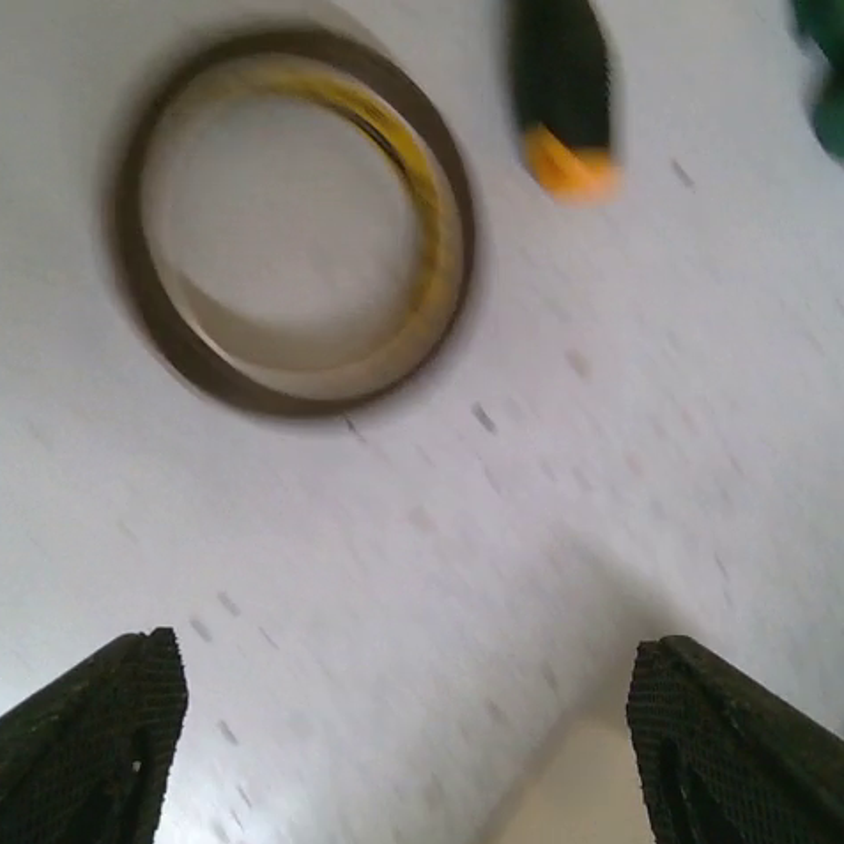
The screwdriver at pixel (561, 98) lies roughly 17.1 cm from the fingertips.
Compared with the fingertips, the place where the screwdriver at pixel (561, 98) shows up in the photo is higher.
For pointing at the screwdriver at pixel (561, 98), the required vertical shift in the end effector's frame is up.
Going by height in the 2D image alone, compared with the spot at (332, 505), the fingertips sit lower.
